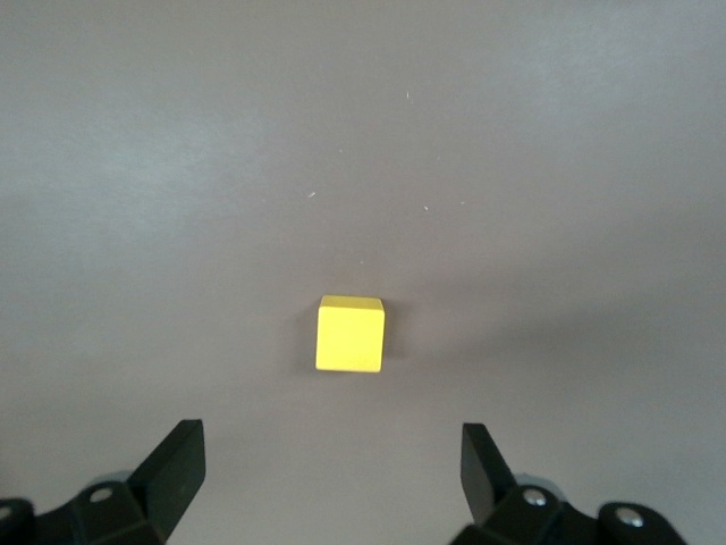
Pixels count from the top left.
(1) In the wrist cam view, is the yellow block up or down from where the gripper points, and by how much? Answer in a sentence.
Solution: Offset is 0.006 m up.
